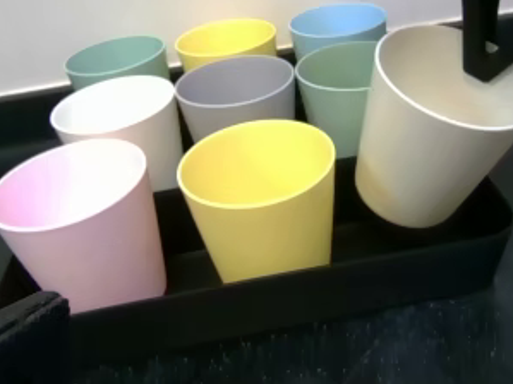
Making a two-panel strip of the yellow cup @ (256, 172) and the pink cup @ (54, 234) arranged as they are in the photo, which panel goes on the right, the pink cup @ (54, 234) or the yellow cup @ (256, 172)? the yellow cup
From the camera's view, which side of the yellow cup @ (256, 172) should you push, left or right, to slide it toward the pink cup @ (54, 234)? right
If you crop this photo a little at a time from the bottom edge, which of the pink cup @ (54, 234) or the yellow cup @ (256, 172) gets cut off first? the pink cup
